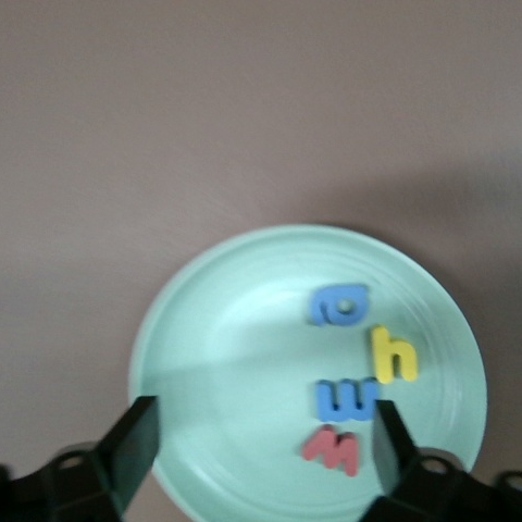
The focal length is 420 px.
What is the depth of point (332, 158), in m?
0.248
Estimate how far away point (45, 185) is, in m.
0.266
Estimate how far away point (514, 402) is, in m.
0.254
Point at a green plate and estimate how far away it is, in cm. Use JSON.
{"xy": [232, 356], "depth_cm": 26.4}
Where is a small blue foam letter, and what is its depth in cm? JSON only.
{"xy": [340, 305], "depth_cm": 25.3}
